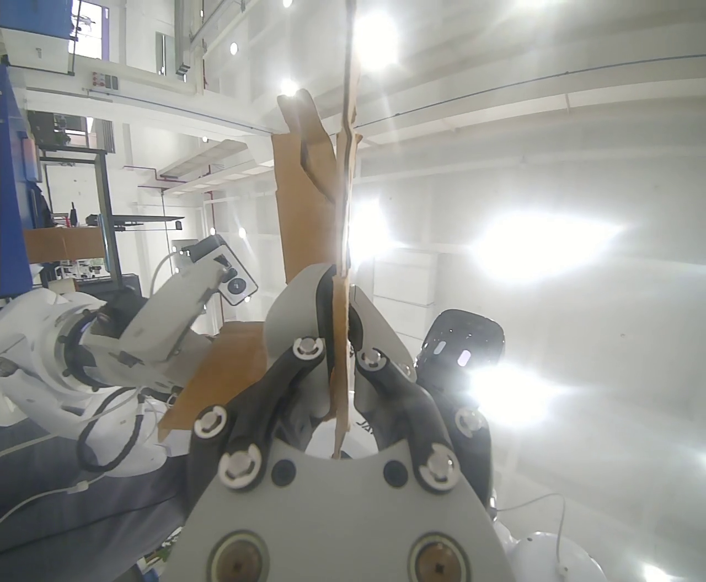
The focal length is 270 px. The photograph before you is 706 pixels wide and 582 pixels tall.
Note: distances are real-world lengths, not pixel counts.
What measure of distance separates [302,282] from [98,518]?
0.79 metres

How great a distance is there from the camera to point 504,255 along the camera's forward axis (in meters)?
3.32

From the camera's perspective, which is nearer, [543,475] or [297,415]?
[297,415]

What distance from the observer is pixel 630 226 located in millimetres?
2529

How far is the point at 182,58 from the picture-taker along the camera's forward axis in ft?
15.57

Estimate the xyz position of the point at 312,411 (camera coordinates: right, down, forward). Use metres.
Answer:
(-0.010, 0.041, 0.089)

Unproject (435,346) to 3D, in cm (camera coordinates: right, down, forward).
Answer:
(19.5, 11.7, 55.5)

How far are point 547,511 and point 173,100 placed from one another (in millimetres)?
8756

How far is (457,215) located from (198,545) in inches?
159.57

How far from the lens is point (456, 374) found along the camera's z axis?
20.51 inches

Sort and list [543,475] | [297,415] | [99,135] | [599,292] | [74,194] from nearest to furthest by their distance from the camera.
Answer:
[297,415]
[599,292]
[543,475]
[74,194]
[99,135]

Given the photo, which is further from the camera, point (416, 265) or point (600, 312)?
point (416, 265)

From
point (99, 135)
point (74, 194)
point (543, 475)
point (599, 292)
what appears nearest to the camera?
point (599, 292)

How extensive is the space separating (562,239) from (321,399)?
385.5cm

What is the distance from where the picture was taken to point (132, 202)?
6.36 metres

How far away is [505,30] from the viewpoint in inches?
114.53

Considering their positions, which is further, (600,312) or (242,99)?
(242,99)

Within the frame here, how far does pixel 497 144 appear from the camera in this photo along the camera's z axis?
3.28 meters

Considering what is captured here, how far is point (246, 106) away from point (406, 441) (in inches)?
265.00

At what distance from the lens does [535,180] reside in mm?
3006

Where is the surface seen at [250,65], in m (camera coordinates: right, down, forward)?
(-1.789, -4.390, 4.894)

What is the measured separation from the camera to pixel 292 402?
3.11 inches

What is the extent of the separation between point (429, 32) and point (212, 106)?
13.055 feet
